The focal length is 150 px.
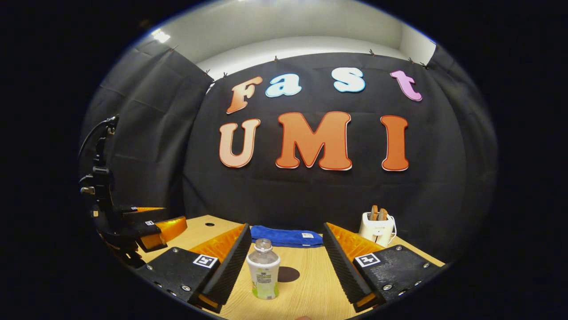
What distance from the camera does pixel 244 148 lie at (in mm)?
793

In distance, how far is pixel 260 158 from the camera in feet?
2.456

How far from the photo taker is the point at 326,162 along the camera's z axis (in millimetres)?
635

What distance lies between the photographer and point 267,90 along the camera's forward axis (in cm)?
86.4

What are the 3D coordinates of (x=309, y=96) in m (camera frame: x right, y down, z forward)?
(0.142, -0.444, 0.733)

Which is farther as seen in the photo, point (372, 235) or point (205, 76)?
point (205, 76)

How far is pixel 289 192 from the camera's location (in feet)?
2.238

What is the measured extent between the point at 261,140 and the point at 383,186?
68.3cm

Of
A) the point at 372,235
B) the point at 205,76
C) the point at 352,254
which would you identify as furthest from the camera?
the point at 205,76

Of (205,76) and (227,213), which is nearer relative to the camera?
(227,213)

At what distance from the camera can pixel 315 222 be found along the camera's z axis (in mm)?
636

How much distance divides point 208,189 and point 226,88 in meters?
0.992

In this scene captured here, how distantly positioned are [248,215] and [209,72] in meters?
1.980

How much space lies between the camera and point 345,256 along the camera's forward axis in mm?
73

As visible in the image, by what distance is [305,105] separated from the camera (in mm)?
725

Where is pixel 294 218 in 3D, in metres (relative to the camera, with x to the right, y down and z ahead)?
(0.049, 0.308, 0.666)

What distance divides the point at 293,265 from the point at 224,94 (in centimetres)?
139.2

